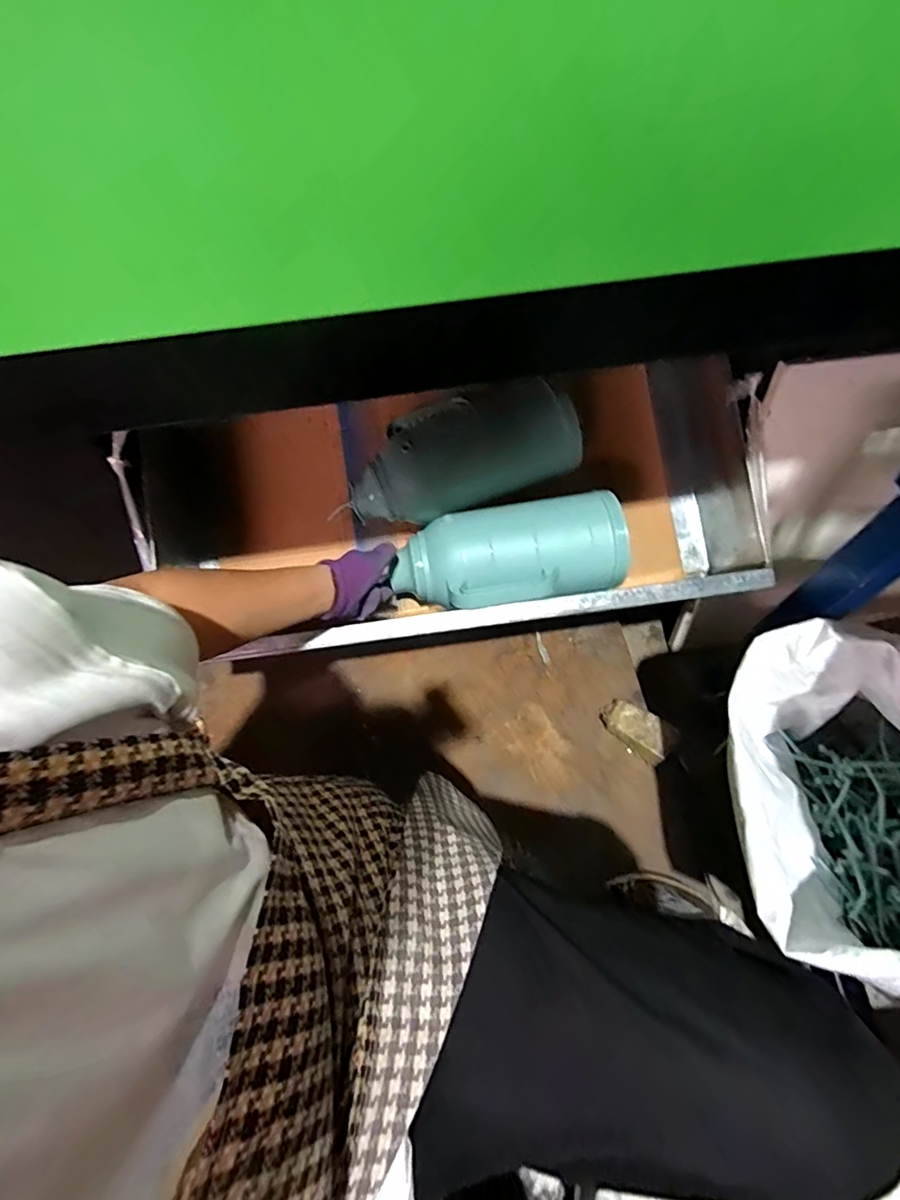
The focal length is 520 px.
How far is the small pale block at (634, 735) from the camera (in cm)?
89.2
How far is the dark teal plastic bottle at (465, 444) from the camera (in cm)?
80.5
